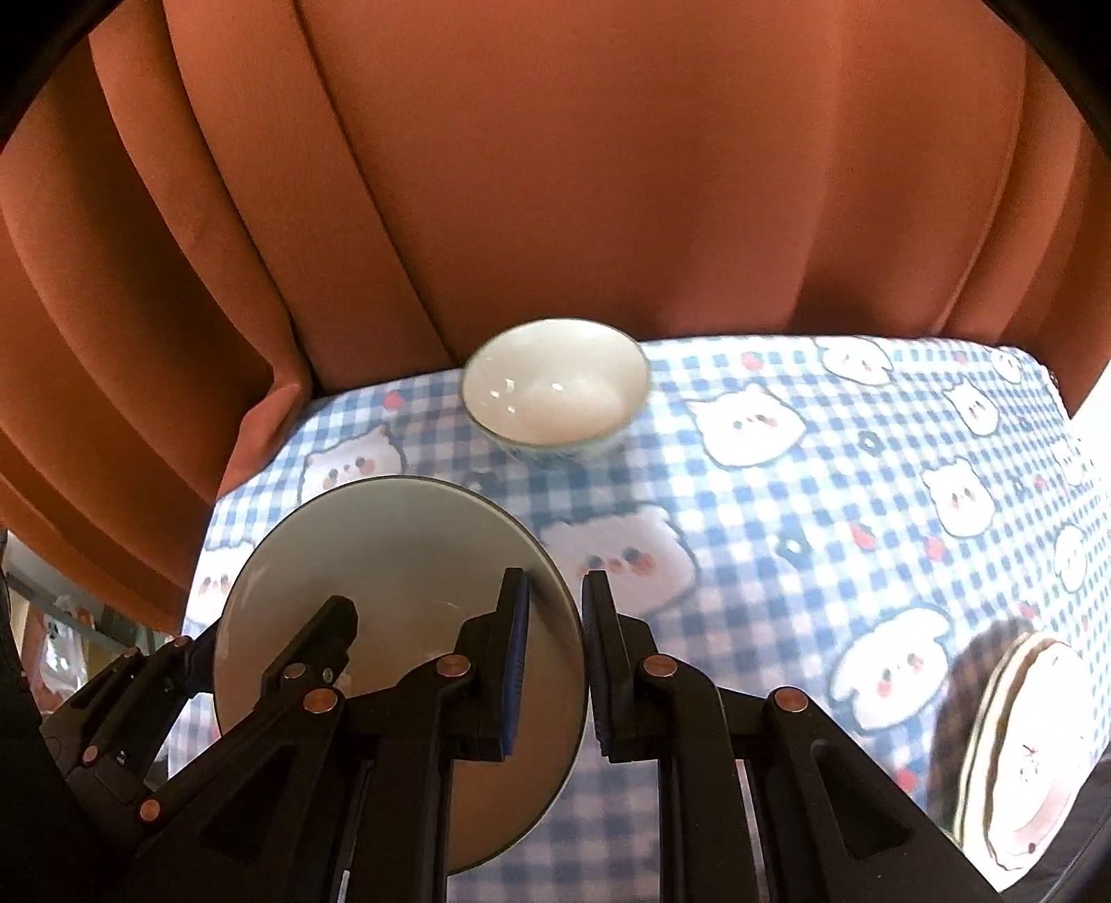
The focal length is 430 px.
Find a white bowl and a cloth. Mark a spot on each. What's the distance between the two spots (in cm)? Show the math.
White bowl: pixel (557, 390), depth ≈ 31.8 cm
Cloth: pixel (846, 522), depth ≈ 26.3 cm
Difference across the image ≈ 23.8 cm
Depth difference = 31.8 - 26.3 = 5.5 cm
Distance = sqrt(difference across the image^2 + depth difference^2) = sqrt(23.8^2 + 5.5^2) = 24.4 cm
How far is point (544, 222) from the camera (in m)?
0.280
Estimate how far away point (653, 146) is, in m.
0.229
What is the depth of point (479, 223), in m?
0.273
